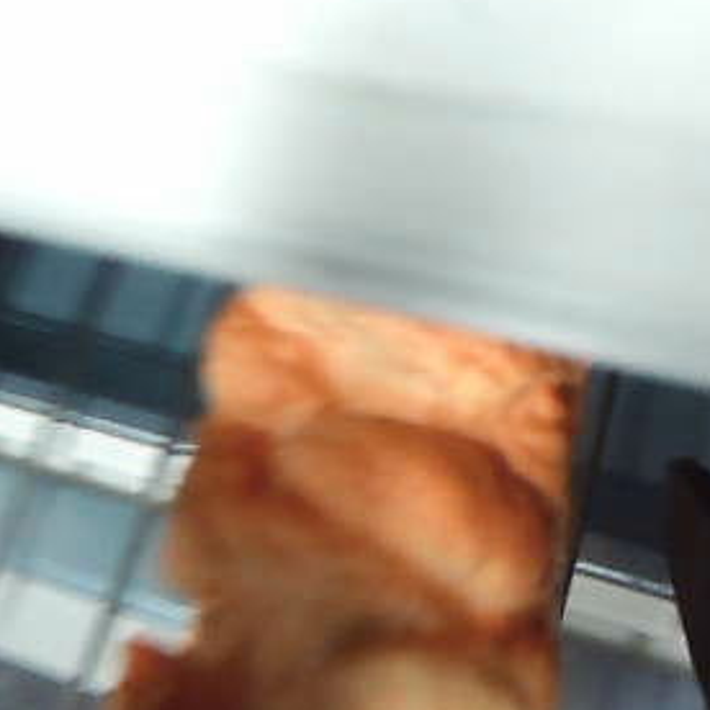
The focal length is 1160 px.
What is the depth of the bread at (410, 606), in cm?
9.6
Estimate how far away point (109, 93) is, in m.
0.08
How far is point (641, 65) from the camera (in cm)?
6.5
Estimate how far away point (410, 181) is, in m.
0.07
